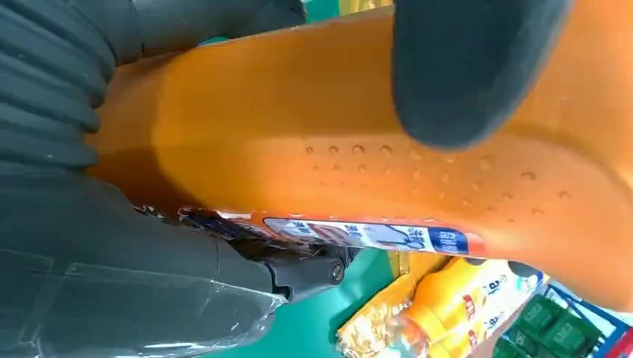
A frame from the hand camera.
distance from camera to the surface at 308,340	39.3 cm.
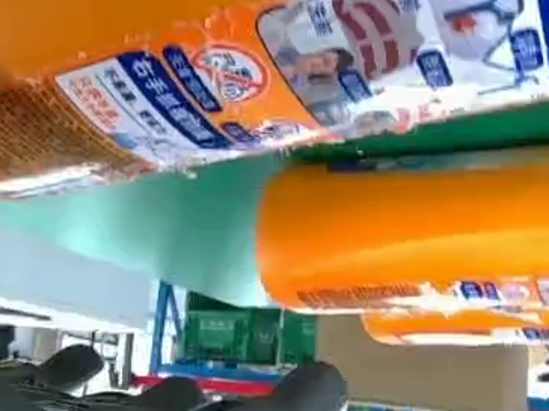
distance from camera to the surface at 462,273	29.7 cm.
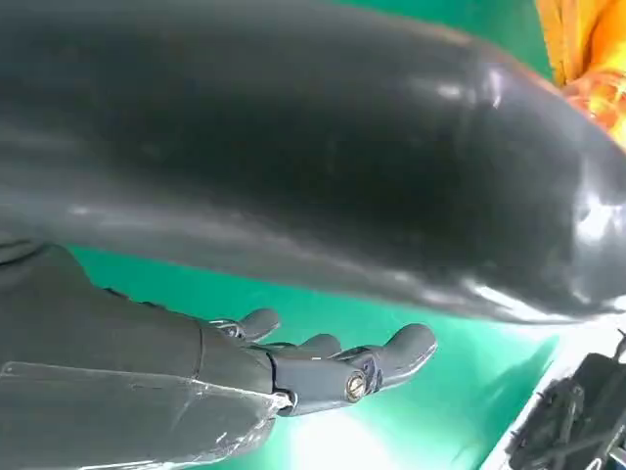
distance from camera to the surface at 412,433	49.2 cm.
